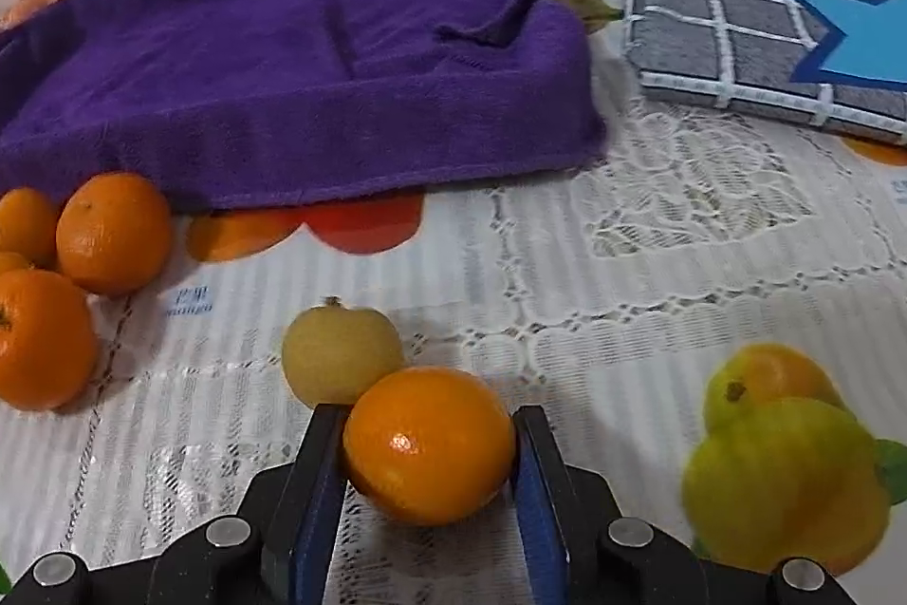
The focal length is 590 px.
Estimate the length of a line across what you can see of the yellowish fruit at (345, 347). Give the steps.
Real size ≈ 2.8 cm
Edge pixels: (284, 380), (393, 323)
Size in the image = sqrt((393 - 284)^2 + (380 - 323)^2) = 123 px
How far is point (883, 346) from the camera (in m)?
0.125
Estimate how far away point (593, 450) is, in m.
0.123
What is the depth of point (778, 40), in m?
0.188
